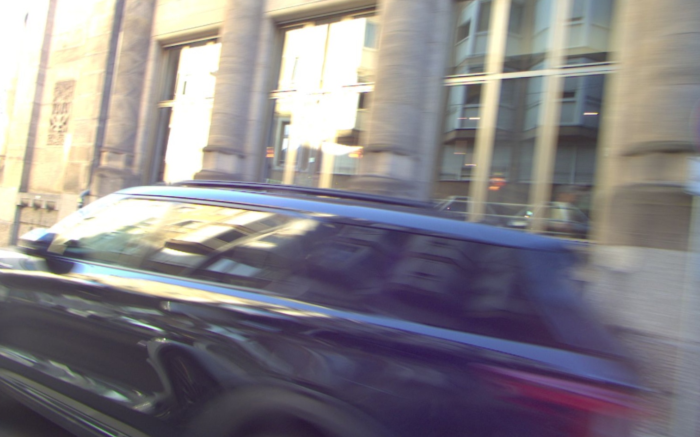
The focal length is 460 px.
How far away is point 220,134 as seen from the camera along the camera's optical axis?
823 centimetres

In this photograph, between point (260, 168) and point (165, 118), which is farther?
point (165, 118)

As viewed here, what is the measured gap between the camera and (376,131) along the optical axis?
676cm

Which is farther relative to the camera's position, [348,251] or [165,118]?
[165,118]

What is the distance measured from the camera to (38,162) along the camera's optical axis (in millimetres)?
11236

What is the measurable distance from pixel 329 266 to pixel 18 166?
12.8 metres

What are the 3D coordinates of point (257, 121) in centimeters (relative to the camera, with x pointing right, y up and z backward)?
(-174, 175, -851)

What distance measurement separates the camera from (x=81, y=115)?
10.1 metres

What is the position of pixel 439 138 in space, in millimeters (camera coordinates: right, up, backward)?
(1353, 1161, -7087)

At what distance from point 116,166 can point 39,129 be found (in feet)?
11.6

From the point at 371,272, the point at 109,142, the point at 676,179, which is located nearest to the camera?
the point at 371,272

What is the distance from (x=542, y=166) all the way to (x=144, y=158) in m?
8.19

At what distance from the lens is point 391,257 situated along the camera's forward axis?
175cm

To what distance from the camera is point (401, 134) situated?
661 cm

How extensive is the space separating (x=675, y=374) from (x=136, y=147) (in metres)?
10.1

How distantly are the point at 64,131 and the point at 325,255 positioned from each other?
11.5 m

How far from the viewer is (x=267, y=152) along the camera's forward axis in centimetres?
891

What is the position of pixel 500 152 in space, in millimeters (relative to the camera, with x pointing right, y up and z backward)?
(2091, 882, -6596)

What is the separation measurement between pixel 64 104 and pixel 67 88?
1.28ft

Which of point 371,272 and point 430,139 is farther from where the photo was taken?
point 430,139

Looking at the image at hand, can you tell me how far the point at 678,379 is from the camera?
4576mm

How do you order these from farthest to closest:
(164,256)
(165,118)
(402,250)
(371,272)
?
(165,118) → (164,256) → (371,272) → (402,250)

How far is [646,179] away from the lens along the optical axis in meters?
5.15
